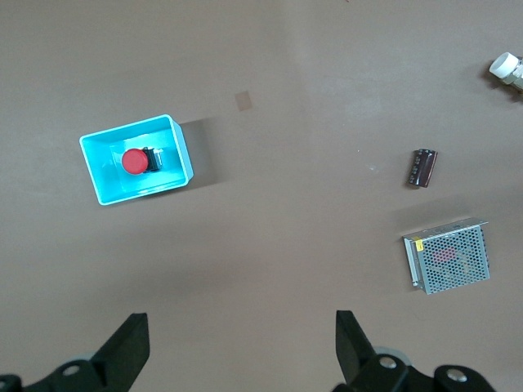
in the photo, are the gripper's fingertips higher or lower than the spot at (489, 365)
Higher
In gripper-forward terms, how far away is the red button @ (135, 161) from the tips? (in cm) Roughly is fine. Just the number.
31
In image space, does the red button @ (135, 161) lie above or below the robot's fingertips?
Above
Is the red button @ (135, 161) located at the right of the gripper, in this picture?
No
